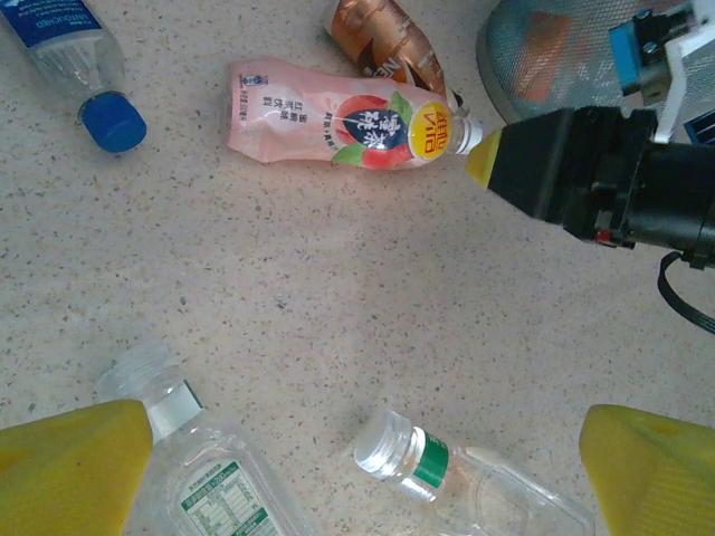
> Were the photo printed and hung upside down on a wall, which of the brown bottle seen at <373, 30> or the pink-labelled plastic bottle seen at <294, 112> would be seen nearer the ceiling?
the pink-labelled plastic bottle
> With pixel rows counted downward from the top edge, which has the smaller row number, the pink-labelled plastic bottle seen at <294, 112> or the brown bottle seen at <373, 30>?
the brown bottle
